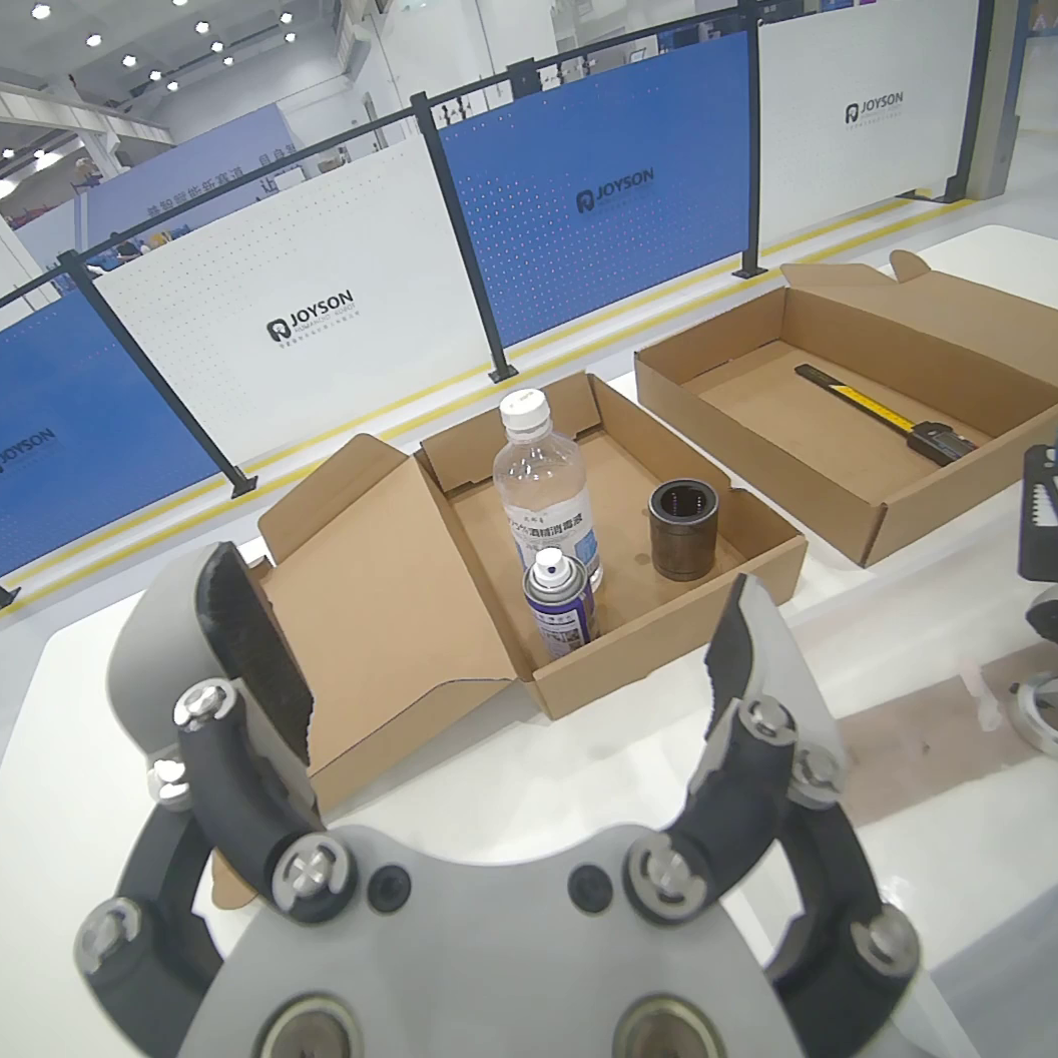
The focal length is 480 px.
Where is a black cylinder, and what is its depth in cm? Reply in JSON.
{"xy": [684, 530], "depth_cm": 35.3}
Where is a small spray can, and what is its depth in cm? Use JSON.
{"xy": [559, 606], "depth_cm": 30.6}
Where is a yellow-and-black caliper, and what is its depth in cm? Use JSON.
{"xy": [880, 414], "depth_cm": 45.0}
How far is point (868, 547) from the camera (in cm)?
34.4
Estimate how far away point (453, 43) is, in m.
2.203
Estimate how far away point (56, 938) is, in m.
0.331
